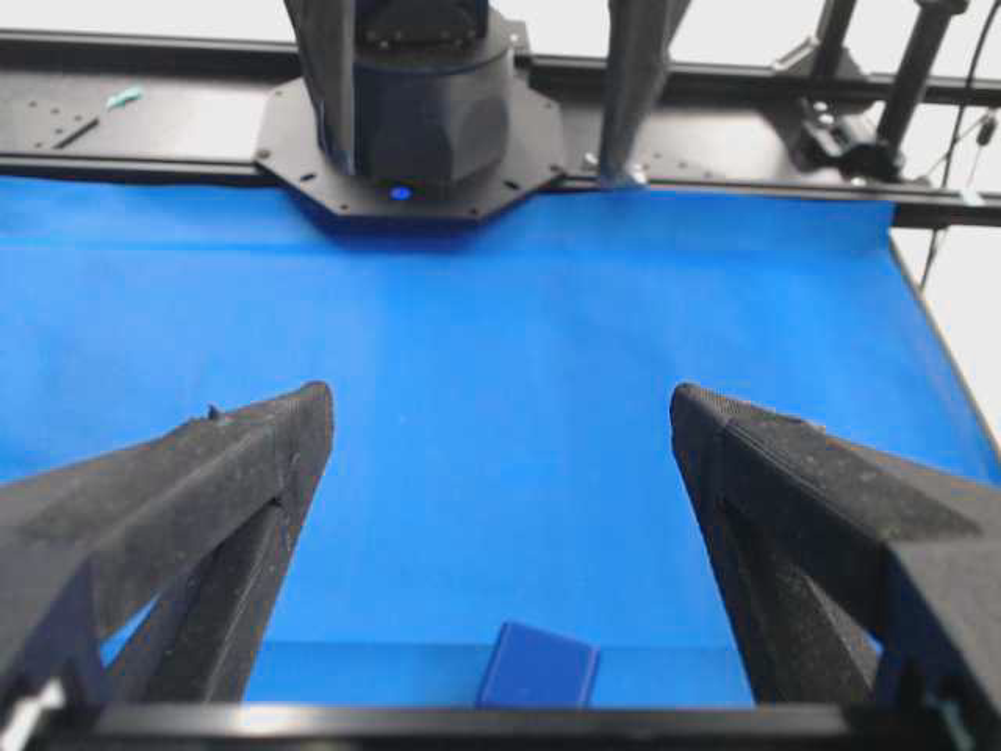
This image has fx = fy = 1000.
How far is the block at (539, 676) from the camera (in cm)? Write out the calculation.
Real span: about 4.0 cm
Edge pixels: (489, 662), (590, 690)
Apparent span = sqrt((590 - 489)^2 + (690 - 662)^2) = 105 px
Depth = focal length * real span / apparent span = 1000 * 4.0 / 105 = 38.1 cm
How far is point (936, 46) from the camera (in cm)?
67.3
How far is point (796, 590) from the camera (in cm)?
13.2
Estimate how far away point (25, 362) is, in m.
0.518
